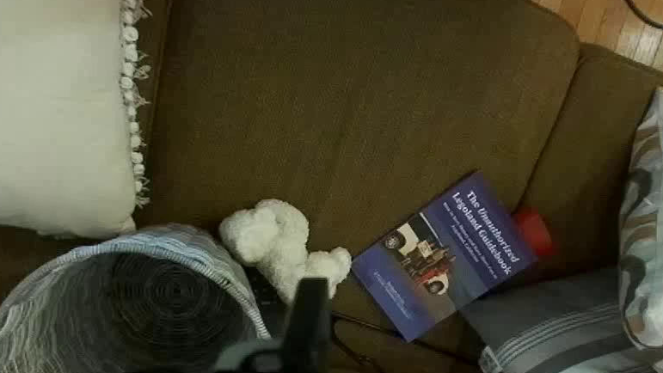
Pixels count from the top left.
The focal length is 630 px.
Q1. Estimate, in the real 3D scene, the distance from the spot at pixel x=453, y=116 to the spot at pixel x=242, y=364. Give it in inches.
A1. 32.3 inches or so.

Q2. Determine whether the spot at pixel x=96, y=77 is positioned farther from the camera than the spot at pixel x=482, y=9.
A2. No.

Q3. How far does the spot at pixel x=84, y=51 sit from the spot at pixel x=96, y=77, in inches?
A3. It comes to 1.2 inches.

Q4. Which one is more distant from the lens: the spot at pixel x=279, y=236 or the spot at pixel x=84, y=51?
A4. The spot at pixel x=279, y=236 lies farther out.

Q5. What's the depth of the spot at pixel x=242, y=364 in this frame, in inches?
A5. I'd say 4.5 inches.

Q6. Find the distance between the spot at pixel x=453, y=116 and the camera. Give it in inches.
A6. Approximately 35.5 inches.

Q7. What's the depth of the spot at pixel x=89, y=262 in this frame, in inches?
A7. 31.7 inches or so.

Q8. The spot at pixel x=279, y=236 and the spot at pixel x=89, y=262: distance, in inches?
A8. The distance is about 9.3 inches.

